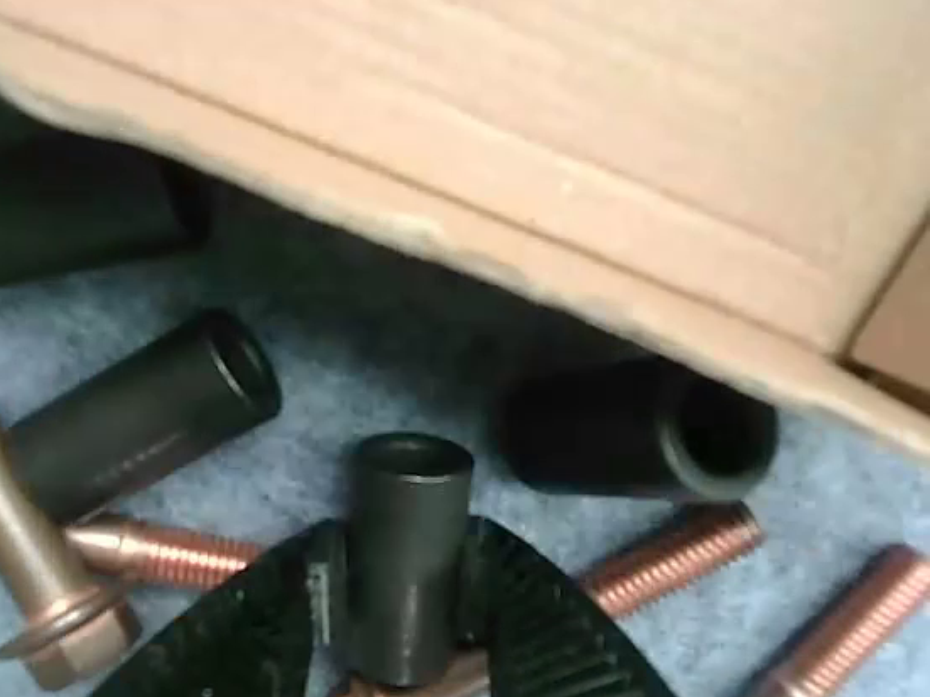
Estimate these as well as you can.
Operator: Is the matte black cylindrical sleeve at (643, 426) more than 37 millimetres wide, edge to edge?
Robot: no
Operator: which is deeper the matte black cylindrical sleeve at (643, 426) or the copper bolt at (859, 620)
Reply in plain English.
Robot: My answer is the copper bolt.
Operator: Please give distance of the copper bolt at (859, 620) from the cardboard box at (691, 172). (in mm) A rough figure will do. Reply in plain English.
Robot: It comes to 75 millimetres.
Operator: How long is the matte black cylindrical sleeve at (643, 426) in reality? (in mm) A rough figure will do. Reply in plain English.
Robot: About 37 millimetres, I think.
